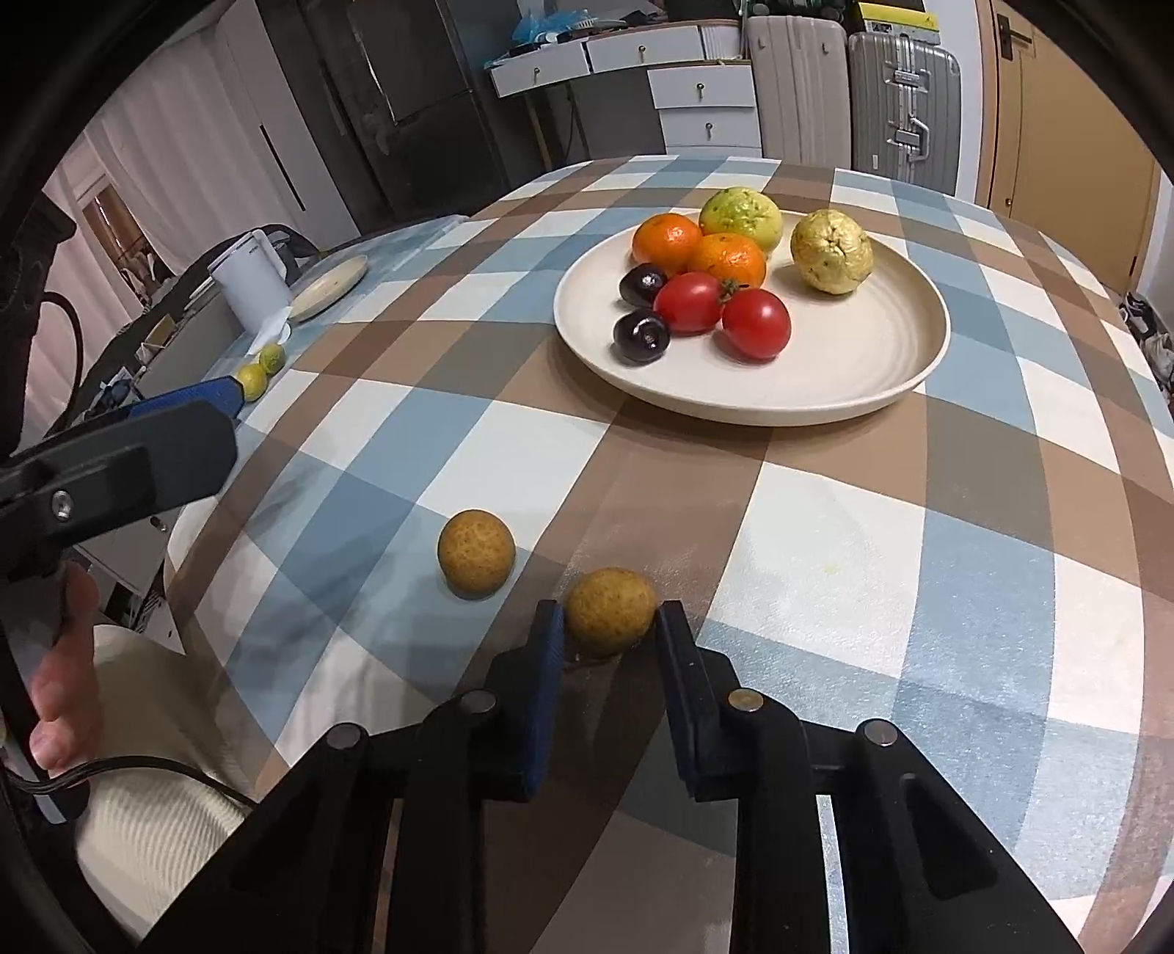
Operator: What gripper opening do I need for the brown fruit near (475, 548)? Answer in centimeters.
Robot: 2.8 cm.
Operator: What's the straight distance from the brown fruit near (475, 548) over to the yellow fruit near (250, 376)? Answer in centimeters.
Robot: 68.4 cm.
